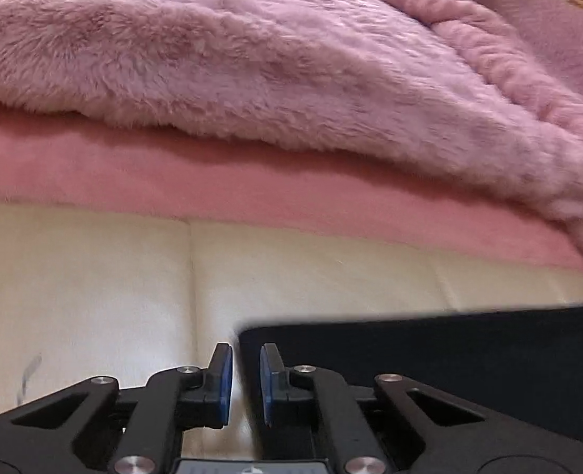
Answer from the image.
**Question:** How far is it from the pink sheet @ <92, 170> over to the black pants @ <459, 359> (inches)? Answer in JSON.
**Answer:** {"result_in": 11.6}

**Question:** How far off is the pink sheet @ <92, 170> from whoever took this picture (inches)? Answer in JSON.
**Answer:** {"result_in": 10.0}

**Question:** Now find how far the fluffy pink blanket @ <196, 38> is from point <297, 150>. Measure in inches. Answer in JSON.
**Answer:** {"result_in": 4.9}

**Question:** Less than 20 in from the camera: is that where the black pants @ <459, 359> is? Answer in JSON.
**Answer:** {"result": true}

